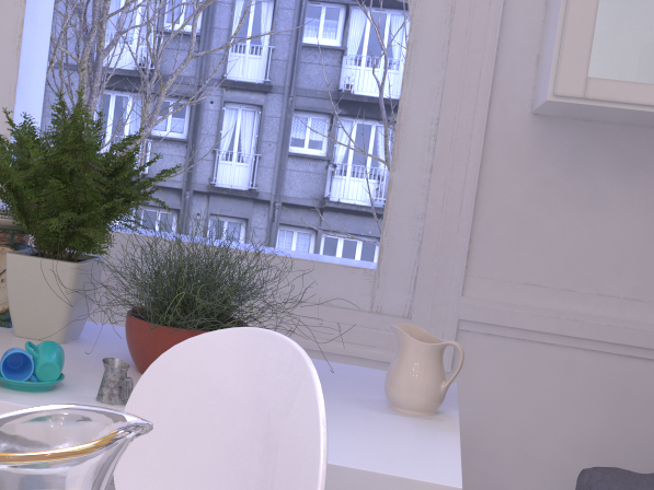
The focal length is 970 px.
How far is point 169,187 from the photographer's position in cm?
591

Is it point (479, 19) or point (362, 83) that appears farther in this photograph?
point (362, 83)

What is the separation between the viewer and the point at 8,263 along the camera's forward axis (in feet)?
6.33

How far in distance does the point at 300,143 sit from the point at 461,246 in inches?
138

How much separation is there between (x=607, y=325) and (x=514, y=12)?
0.77 m

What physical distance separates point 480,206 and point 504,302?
0.78 ft

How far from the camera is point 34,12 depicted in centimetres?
259

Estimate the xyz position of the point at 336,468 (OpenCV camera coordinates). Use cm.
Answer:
(1, 33, 144)

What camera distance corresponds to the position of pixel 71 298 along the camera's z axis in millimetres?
1926

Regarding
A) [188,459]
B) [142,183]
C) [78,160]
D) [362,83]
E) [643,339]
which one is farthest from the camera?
[362,83]

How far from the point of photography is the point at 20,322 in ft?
6.40

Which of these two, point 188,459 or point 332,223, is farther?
point 332,223

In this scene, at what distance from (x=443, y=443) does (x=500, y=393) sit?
81 cm

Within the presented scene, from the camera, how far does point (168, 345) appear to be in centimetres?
174

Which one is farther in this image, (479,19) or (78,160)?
(479,19)

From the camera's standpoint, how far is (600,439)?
7.85 feet

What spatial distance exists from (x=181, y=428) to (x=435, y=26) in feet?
4.78

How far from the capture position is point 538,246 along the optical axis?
238cm

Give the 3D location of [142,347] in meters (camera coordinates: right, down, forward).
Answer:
(-0.34, 0.19, 1.76)

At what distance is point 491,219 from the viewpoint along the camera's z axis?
2391mm

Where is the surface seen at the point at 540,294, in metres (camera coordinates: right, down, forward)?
(0.51, 0.12, 2.38)

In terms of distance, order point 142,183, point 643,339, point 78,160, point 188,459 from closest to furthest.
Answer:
point 188,459 < point 78,160 < point 142,183 < point 643,339

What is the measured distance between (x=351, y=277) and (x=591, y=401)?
25.4 inches
